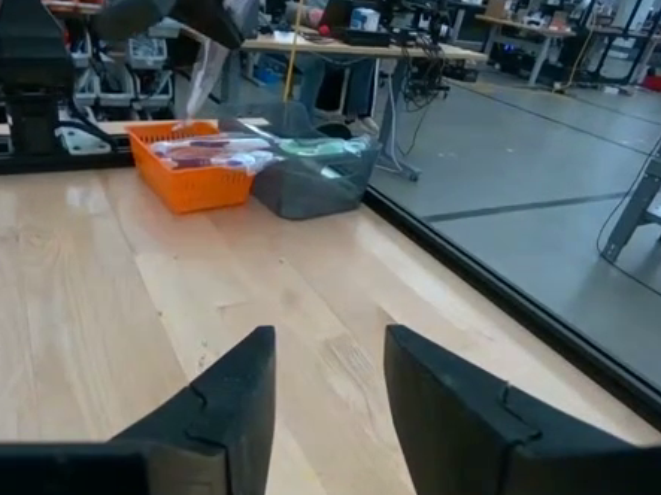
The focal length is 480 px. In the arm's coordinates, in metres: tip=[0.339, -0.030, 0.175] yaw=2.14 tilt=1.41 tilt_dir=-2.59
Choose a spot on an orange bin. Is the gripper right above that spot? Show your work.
Orange bin: pixel (194, 190)
Spot straight below the gripper: below the image
Error right in the image ≈ -0.092 m
Error up in the image ≈ 0.402 m
Image right, in the arm's axes = (cos(yaw), sin(yaw)) = (cos(2.14), sin(2.14)) = (-0.539, 0.842)
Image up, in the arm's axes = (-sin(yaw), cos(yaw)) = (-0.842, -0.539)
Move = error right × image right + error up × image up = -0.092 × (-0.539, 0.842) + 0.402 × (-0.842, -0.539) = (-0.289, -0.294) m
Goal = tip + move = (0.339, -0.030) + (-0.289, -0.294) = (0.050, -0.324) m
Length of the move = √((-0.289)² + (-0.294)²) = 0.412 m
Lined up (within 0.02 m)? 0.412 ≥ 0.02, so no
